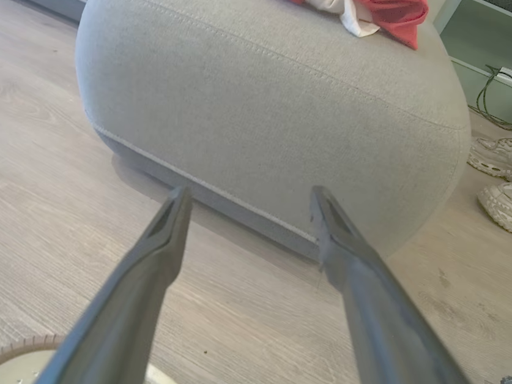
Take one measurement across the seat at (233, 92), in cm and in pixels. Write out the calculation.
Real span ≈ 54.9 cm
Endpoints: (76, 38), (461, 172)
Span in pixels = √((461 - 76)² + (172 - 38)²) = 408 px
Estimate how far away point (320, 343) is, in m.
0.453
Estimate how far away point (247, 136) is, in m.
0.393
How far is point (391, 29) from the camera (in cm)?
39.8
